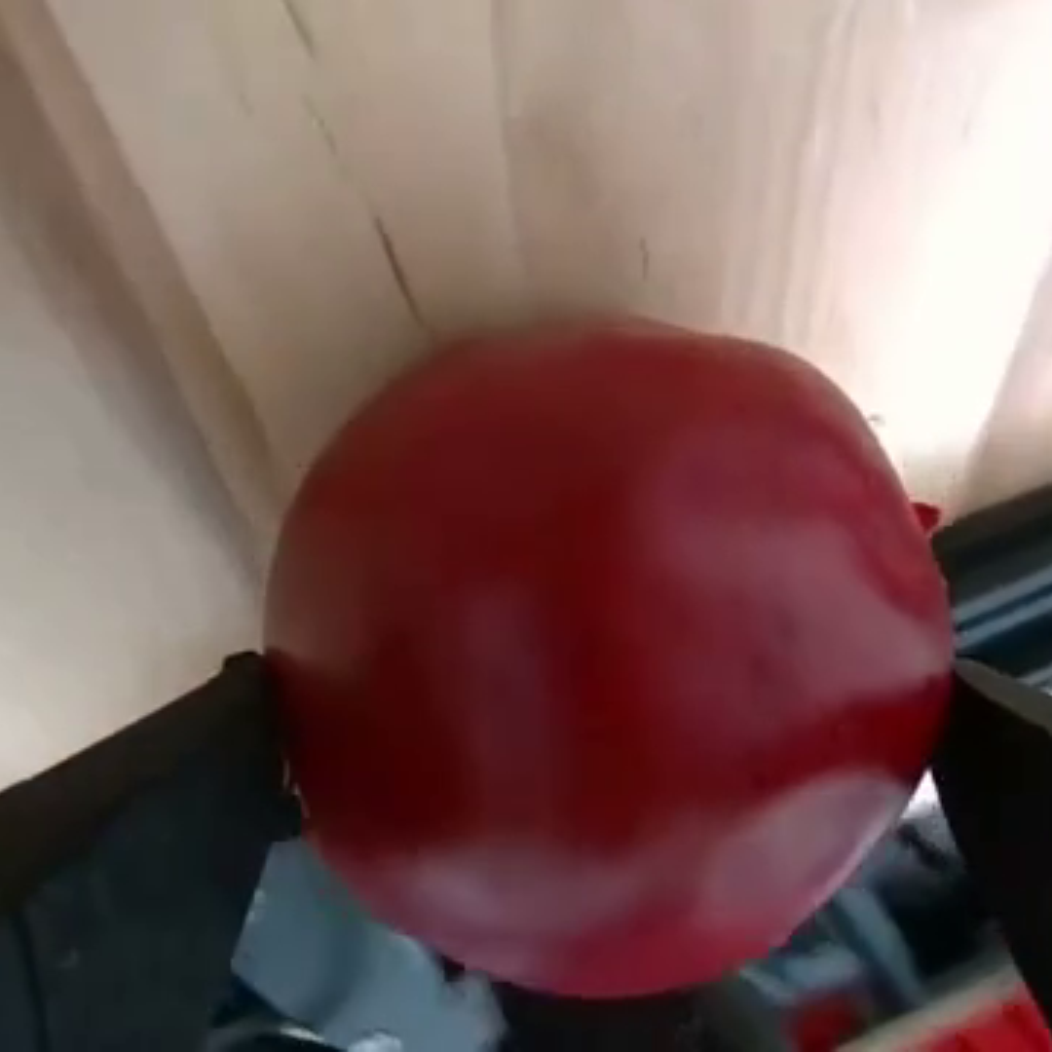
[request] What width must the gripper clear to close on the red apple?
[reply] 2.7 inches
[request] camera to the red apple distance pls
[reply] 3.3 inches
